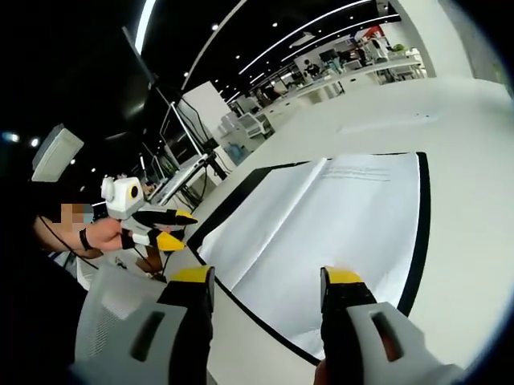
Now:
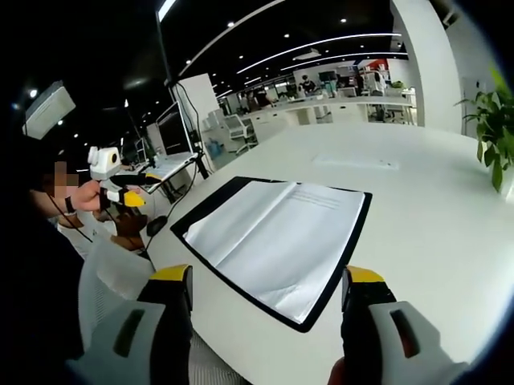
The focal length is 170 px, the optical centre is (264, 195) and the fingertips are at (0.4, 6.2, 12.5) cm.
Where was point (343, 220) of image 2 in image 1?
[403, 191]
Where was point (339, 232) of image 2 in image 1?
[404, 206]
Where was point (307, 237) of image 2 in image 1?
[361, 222]
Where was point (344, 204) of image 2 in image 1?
[395, 171]
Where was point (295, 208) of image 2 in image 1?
[333, 189]
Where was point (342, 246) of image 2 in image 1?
[414, 223]
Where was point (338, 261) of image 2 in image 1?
[415, 243]
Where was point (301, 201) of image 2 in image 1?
[338, 179]
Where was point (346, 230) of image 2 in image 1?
[412, 202]
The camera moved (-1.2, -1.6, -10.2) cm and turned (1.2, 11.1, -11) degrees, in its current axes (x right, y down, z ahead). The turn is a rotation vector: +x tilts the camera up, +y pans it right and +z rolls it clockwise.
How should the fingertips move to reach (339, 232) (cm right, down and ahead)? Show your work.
Match in image 1: (404, 206)
Lens distortion: too large to triangulate
Depth by eye ≈ 27.4 cm
Right of the camera ≈ 13.3 cm
Down from the camera ≈ 6.4 cm
Offset = (right, down, depth) - fingertips = (13.3, 6.4, 27.4) - (0.4, 6.2, 12.5) = (12.9, 0.2, 14.9) cm
Between the fingers? no
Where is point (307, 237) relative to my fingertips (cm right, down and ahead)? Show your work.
Match in image 1: (361, 222)
Lens distortion: too large to triangulate
Depth by eye ≈ 28.8 cm
Right of the camera ≈ 7.8 cm
Down from the camera ≈ 7.3 cm
Offset = (right, down, depth) - fingertips = (7.8, 7.3, 28.8) - (0.4, 6.2, 12.5) = (7.4, 1.1, 16.3) cm
Between the fingers? no
